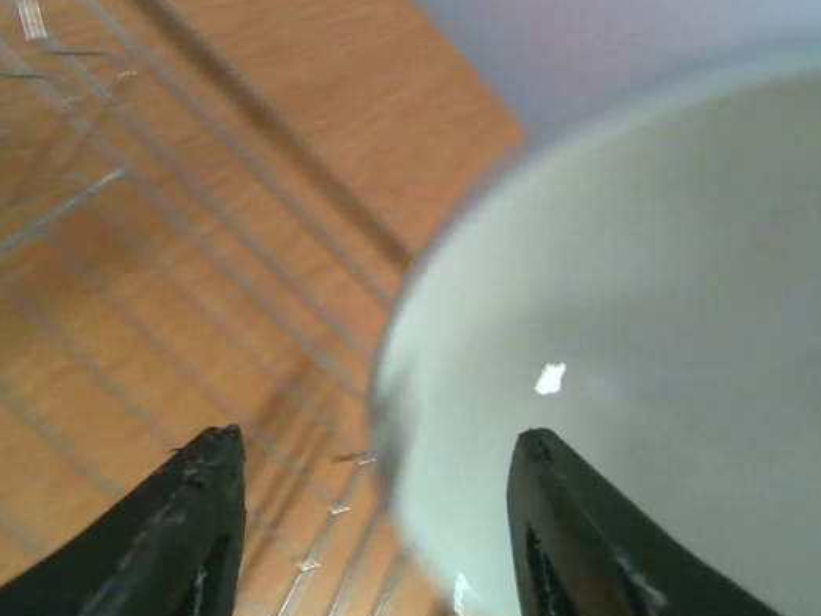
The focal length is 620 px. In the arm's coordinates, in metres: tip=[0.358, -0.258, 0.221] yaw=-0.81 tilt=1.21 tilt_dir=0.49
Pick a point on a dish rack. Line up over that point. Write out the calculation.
Dish rack: at (122, 267)
Where the gripper would land: (52, 614)
Offset right in the image ≈ -0.016 m (as if seen from straight overhead; perspective puts the point's pixel right of the landing spot)
Offset up in the image ≈ 0.155 m
Image right, in the arm's axes = (cos(yaw), sin(yaw)) = (cos(-0.81), sin(-0.81)) = (0.689, -0.724)
Image up, in the arm's axes = (-sin(yaw), cos(yaw)) = (0.724, 0.689)
Move = offset right × image right + offset up × image up = -0.016 × (0.689, -0.724) + 0.155 × (0.724, 0.689) = (0.101, 0.118) m
New position = tip + move = (0.358, -0.258) + (0.101, 0.118) = (0.459, -0.140) m
Distance to move = √(0.101² + 0.118²) = 0.155 m
Lined up to begin with (within 0.02 m)? 0.155 ≥ 0.02, so no
